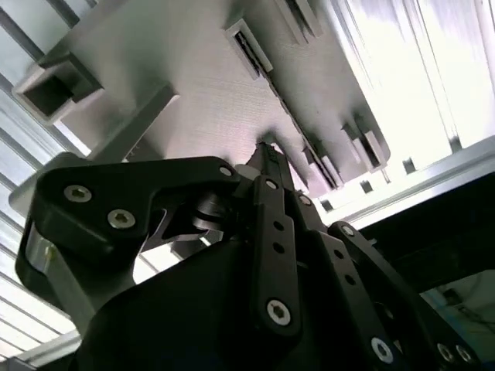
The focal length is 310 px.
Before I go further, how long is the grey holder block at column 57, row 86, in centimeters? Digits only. 4.8
